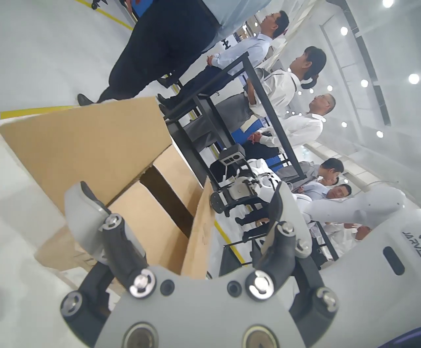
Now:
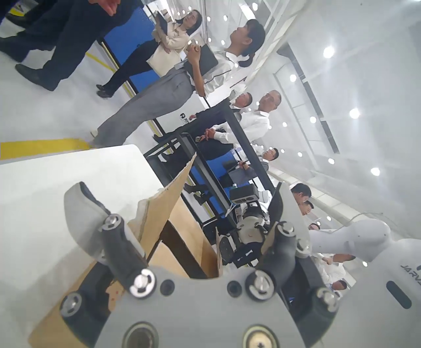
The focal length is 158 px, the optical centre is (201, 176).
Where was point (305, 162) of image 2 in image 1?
[348, 134]
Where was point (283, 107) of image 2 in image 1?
[330, 67]
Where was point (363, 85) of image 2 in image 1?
out of view
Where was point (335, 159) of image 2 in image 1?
[385, 131]
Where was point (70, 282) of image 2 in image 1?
hidden
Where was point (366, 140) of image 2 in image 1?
out of view
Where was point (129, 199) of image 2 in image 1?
hidden
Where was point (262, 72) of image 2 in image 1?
[307, 23]
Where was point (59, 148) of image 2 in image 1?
hidden
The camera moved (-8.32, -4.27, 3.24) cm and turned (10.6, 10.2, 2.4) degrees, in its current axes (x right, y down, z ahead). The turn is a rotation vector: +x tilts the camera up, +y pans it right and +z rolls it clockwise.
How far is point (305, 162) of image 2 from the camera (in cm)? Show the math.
Same point in image 1: (348, 134)
Lens distortion: too large to triangulate
Estimated depth ≈ 622.4 cm
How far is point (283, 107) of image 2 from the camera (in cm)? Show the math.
Same point in image 1: (330, 67)
Lens distortion: too large to triangulate
Estimated depth ≈ 573.5 cm
